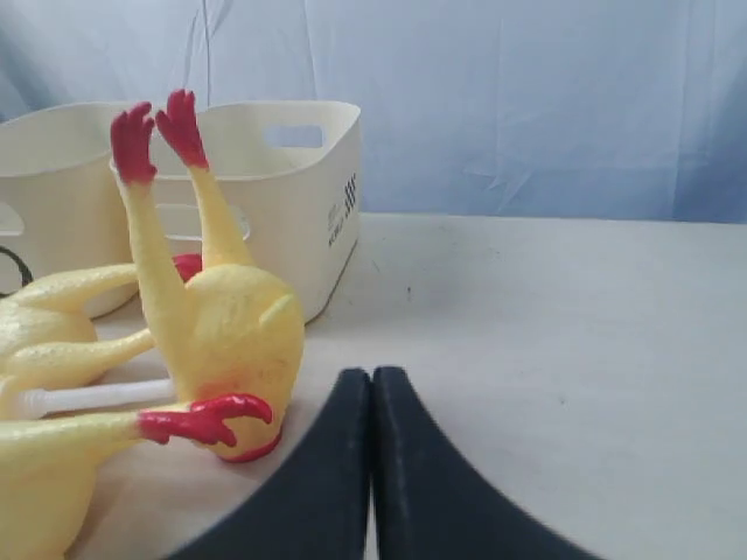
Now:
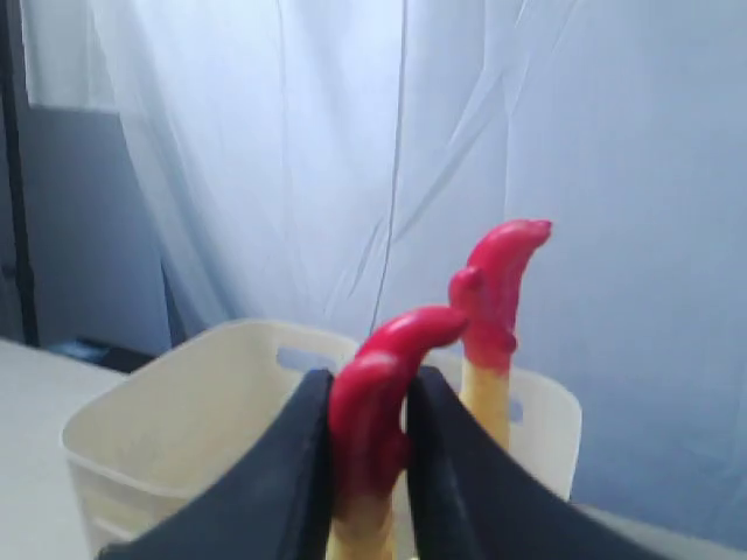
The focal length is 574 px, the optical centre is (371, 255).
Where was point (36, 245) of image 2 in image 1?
out of view
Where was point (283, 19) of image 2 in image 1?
out of view
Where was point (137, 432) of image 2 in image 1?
out of view
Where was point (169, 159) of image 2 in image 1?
out of view
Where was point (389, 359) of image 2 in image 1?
moved
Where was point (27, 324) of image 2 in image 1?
out of view
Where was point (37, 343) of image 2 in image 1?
out of view
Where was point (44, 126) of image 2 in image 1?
out of view
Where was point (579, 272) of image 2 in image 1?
[371, 38]
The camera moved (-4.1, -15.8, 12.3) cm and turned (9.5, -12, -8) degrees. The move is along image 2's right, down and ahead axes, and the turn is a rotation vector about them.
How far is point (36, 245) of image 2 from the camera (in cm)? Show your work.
In image 1: out of view, so can't triangulate
Estimated depth ≈ 107.9 cm
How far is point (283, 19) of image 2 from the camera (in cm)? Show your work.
In image 1: out of view, so can't triangulate
Estimated depth ≈ 70.7 cm
